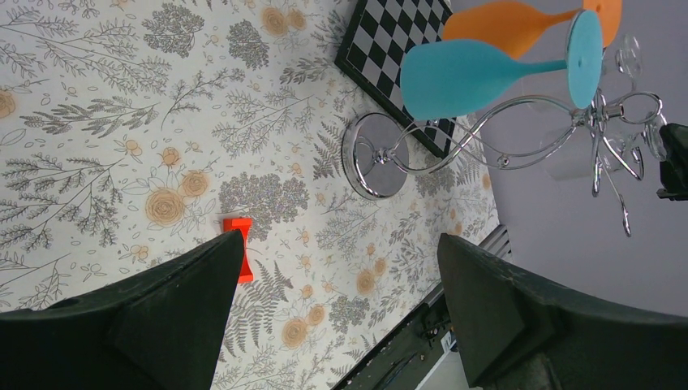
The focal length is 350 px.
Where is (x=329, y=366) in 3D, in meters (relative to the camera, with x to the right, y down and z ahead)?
(-0.024, 0.249, 0.515)

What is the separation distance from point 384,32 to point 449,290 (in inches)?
22.24

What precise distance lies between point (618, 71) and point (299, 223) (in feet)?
1.418

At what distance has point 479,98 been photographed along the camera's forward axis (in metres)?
0.359

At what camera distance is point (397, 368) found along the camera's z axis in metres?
0.610

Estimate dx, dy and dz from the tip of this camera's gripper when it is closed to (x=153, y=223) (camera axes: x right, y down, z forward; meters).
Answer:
(-0.201, 0.008, 0.217)

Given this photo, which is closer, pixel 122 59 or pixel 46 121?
pixel 46 121

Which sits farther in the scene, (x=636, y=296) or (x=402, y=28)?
(x=636, y=296)

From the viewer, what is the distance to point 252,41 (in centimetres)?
45.3

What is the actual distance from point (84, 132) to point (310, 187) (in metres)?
0.269

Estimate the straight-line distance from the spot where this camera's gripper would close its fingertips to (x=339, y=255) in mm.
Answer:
394

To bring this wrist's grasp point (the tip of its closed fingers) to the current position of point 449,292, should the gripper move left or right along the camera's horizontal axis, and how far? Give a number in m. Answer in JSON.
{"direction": "right", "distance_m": 0.042}

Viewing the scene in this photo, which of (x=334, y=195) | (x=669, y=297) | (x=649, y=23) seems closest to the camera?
(x=334, y=195)

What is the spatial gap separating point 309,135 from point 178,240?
0.228 metres

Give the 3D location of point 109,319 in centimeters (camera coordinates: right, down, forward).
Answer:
(-4.5, 2.3, 6.6)

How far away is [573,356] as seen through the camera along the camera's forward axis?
63 mm

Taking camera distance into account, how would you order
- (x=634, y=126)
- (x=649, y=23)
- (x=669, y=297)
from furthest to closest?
1. (x=669, y=297)
2. (x=649, y=23)
3. (x=634, y=126)

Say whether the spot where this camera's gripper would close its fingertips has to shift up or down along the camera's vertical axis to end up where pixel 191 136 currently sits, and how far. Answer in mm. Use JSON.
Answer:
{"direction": "up", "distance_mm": 90}

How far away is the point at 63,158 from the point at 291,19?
0.336 m

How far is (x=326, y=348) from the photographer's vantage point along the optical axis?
20.17 inches

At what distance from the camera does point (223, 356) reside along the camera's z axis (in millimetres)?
410

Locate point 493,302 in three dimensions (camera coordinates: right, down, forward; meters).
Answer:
(0.040, 0.028, 0.095)

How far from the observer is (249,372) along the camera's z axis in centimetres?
43.1

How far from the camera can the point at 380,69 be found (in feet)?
1.924

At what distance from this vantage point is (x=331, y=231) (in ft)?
1.733

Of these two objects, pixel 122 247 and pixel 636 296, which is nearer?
pixel 122 247

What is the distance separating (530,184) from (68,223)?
0.883 m
